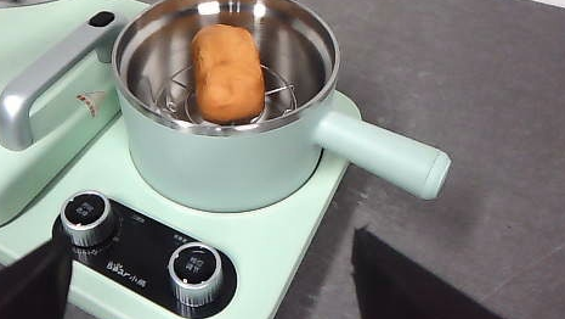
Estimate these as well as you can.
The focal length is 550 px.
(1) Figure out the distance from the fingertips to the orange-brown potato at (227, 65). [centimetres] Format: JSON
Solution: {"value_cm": 25.6}
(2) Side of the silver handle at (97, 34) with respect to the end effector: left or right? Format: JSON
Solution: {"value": "left"}
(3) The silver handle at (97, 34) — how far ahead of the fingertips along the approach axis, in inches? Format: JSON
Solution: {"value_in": 12.2}
